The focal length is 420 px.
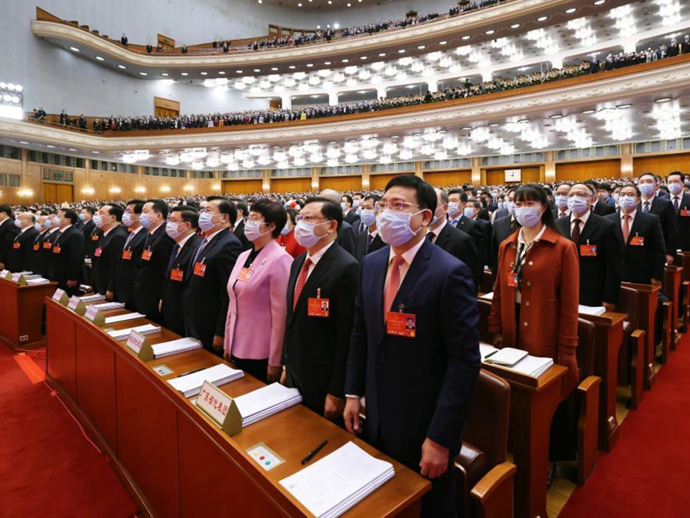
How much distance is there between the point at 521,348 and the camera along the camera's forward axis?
7.75ft

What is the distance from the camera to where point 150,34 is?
26.0m

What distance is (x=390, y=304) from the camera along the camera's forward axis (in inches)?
60.3

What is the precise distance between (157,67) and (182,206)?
24.8 metres

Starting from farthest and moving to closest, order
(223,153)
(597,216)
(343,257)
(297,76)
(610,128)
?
(297,76) > (223,153) > (610,128) > (597,216) > (343,257)

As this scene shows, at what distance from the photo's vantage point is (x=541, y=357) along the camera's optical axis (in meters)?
2.07

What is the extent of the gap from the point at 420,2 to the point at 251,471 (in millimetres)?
31742

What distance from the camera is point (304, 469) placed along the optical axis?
1.33 m

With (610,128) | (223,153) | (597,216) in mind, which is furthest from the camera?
(223,153)

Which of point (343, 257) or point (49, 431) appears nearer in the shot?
point (343, 257)

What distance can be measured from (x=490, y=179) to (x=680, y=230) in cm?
1888

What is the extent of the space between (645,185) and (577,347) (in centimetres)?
312

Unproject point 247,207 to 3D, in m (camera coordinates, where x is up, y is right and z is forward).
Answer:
(0.67, -1.27, 5.59)

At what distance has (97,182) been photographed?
76.3ft

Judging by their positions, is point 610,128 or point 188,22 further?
point 188,22

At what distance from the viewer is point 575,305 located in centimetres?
215

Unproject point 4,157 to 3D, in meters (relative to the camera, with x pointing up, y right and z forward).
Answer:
(4.33, -14.58, 18.92)

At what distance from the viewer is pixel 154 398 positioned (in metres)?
2.11

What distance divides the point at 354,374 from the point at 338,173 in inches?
1009

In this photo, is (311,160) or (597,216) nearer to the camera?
(597,216)

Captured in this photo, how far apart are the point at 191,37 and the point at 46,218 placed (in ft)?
84.0

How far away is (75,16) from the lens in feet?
73.6

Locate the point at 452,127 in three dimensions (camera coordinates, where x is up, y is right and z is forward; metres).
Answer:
(5.27, 4.33, 16.75)
